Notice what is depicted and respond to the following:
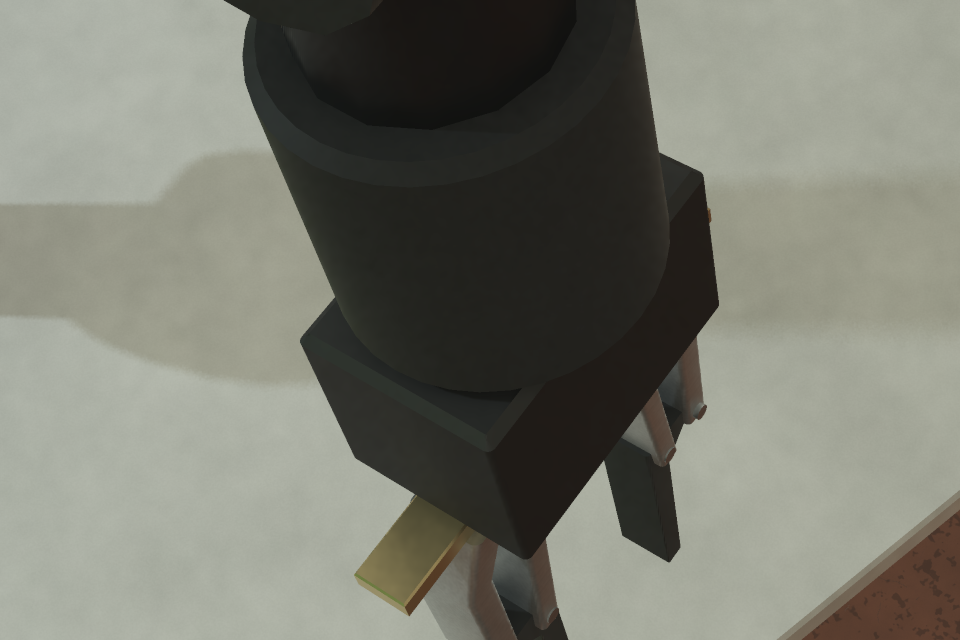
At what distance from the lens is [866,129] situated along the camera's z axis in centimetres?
84.8

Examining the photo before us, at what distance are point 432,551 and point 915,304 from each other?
433mm

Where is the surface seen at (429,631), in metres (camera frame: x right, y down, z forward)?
(-0.020, 0.121, 0.748)

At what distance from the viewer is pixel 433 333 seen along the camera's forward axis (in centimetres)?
36.0

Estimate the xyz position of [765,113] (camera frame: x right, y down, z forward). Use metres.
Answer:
(0.127, -0.092, 0.853)

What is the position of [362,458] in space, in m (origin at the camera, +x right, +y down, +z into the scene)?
(-0.026, 0.031, 0.433)

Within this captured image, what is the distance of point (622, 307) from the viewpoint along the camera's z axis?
1.216 feet

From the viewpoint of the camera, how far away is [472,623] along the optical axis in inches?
17.87

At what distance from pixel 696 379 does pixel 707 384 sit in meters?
0.30

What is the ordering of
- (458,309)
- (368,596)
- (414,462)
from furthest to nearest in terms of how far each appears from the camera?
(368,596) > (414,462) > (458,309)

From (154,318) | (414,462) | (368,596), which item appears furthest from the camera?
(154,318)

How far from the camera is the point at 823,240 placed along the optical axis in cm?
82.3

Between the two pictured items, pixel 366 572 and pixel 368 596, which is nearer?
pixel 366 572

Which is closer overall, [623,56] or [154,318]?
[623,56]

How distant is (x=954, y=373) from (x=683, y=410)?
12.69 inches

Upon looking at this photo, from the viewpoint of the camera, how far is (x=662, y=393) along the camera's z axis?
1.650 ft

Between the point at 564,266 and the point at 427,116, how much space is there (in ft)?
0.15

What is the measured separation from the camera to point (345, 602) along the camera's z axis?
75.4 cm

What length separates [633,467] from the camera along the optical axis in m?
0.51

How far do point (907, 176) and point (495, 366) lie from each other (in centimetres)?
50.8

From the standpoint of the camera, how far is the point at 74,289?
0.82m
